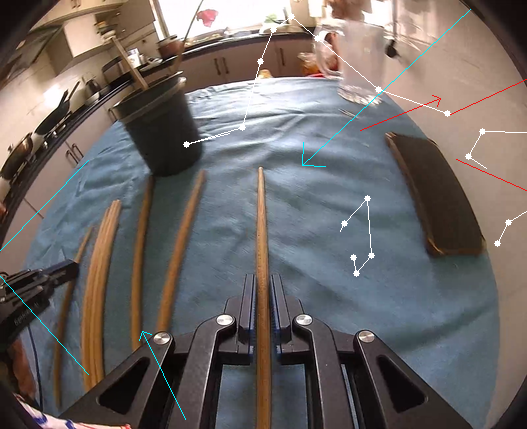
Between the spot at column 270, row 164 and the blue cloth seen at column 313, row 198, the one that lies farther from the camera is the spot at column 270, row 164.
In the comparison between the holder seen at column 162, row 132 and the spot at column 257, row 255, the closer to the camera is the spot at column 257, row 255.
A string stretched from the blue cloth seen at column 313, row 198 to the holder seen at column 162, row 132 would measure 15.8 centimetres.
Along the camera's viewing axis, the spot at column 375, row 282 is 11.9 centimetres out.
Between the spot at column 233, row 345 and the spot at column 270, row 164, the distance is 16.7 centimetres.
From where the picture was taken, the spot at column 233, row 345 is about 6.8 centimetres away.
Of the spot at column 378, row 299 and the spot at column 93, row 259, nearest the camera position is the spot at column 378, row 299.
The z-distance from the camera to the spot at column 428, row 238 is 12.1 centimetres.
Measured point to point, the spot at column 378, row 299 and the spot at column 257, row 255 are 8.9 centimetres apart.
